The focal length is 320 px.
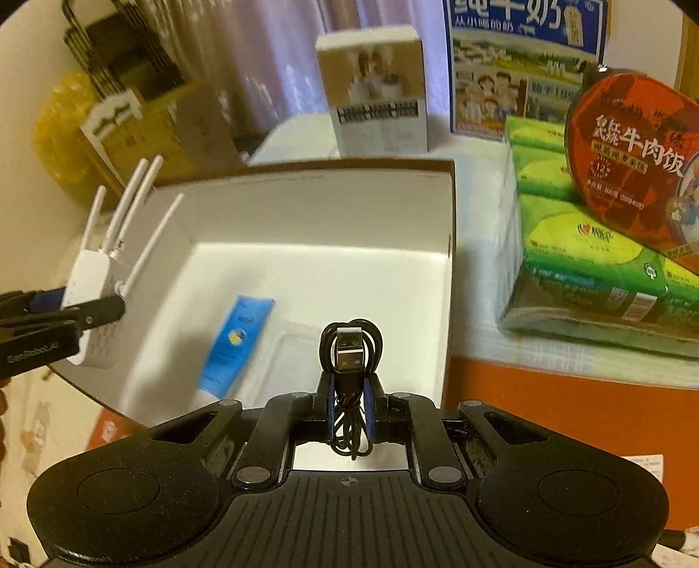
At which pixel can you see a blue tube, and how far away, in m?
[237, 336], 0.312 m

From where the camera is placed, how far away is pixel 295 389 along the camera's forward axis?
279 mm

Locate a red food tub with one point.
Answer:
(634, 161)

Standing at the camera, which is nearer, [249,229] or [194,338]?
[194,338]

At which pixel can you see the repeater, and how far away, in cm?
(93, 285), 18.4 cm

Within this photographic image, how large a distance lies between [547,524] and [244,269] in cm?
37.6

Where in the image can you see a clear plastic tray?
(288, 348)

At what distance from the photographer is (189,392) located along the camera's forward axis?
11.60 inches

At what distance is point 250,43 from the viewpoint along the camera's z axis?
1.108 m

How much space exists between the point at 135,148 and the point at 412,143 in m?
1.000

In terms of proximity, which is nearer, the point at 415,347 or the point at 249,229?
the point at 415,347

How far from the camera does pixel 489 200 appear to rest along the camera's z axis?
1.212 ft

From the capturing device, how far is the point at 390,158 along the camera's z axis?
25.2cm

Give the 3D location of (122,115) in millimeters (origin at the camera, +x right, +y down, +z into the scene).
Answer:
(-949, -781, 954)

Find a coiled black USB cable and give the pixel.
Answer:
[350, 348]

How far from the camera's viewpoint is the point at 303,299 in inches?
13.13

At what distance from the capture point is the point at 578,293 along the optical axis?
0.646 feet

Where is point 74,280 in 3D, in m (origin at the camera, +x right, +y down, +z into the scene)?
(-0.216, -0.017, 0.189)

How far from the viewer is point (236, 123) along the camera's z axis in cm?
153.8

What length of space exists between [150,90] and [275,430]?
73.73 inches

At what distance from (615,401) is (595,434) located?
0.127 ft
